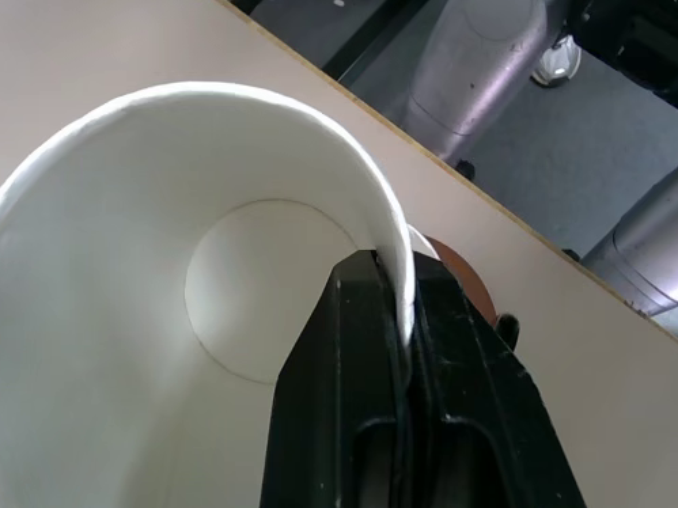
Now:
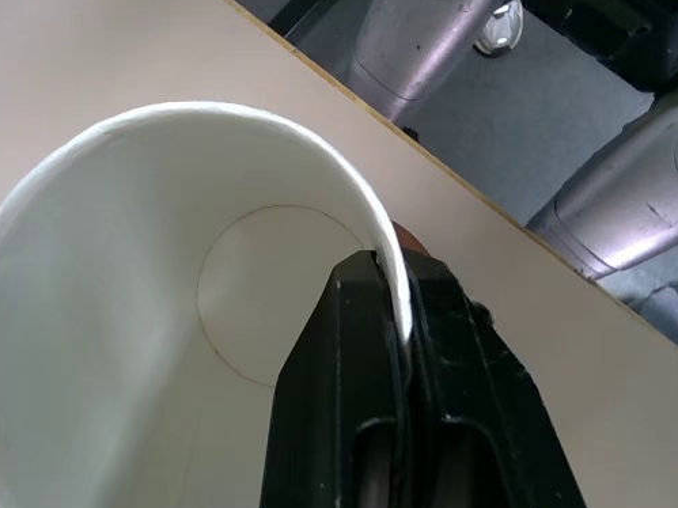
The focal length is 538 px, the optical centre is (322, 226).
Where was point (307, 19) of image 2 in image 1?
[363, 59]
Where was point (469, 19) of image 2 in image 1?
[521, 58]
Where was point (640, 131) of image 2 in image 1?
out of view
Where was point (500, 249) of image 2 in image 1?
[551, 281]
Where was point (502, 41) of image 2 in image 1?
[559, 71]
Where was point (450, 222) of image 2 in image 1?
[501, 255]
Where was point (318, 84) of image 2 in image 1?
[375, 128]
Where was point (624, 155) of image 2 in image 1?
out of view
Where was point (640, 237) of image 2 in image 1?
out of view
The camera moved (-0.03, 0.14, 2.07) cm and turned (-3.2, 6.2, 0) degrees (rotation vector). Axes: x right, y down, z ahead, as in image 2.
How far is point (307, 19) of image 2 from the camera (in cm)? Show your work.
Match in image 1: (363, 59)
Lens distortion: small
With the camera's turn undone = (363, 59) rotated by (3.2, -6.2, 0) degrees = (305, 26)
Parallax in y = 26 - 19 = 7 px, too small to triangulate
Depth: about 97.4 cm
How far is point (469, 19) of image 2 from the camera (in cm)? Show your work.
Match in image 1: (521, 58)
Lens distortion: small
With the camera's turn undone = (521, 58) rotated by (3.2, -6.2, 0) degrees = (460, 31)
Parallax in y = 31 - 19 = 12 px
Pixels from centre = 31 - 226 = -195 px
Depth = (focal length * move down - pixels from centre * move ahead) / parallax = (538 * 0.14 - (-195) * 2.07) / 12 = (75.32 - (-403.65)) / 12 = 478.97 / 12 = 39.9 cm
